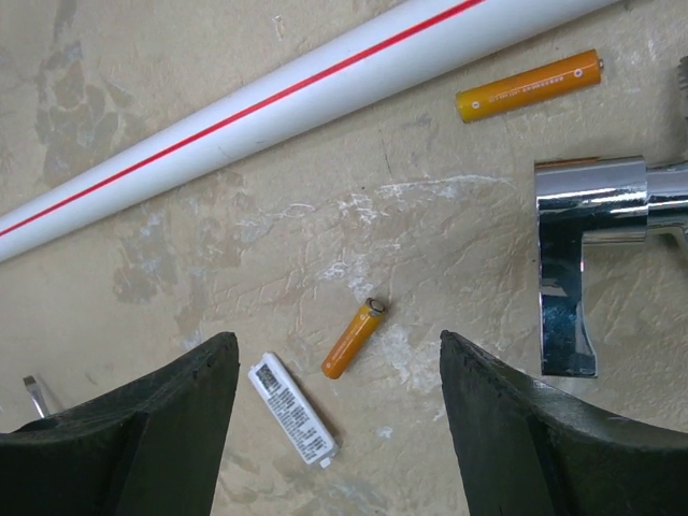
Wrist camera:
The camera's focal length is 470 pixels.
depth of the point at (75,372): 32.2 cm
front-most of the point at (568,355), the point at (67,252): the point at (568,355)
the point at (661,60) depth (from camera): 13.6 cm
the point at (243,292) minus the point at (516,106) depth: 8.1 cm
